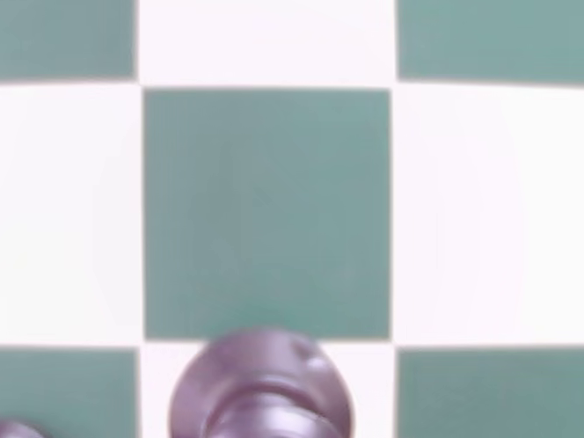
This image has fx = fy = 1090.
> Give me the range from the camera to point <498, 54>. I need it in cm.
16.0 centimetres
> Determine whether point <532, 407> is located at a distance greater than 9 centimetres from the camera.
yep
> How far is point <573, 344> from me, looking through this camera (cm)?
16.1 centimetres
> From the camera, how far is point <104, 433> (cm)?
15.9 centimetres
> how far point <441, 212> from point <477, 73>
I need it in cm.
2.2 centimetres
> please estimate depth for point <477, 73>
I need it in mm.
160 millimetres
